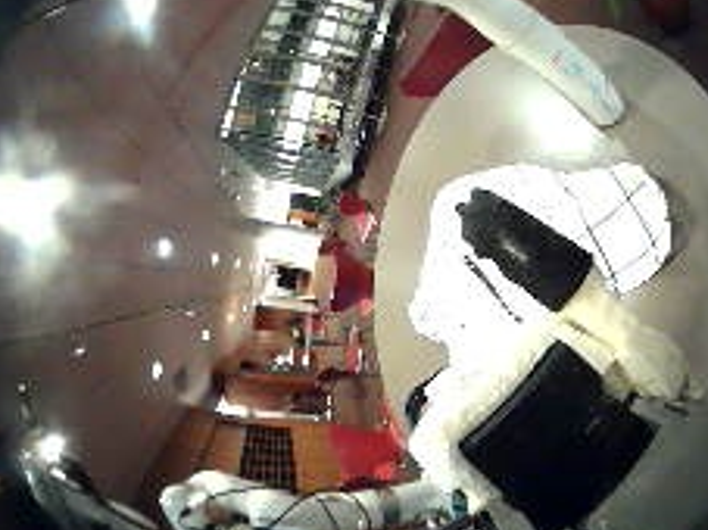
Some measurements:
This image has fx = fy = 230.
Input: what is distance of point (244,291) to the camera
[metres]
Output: 7.13
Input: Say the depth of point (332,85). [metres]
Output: 4.32
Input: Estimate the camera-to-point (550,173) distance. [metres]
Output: 0.22
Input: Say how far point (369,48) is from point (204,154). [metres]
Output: 3.85
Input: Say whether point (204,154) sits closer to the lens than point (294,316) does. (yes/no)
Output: Yes
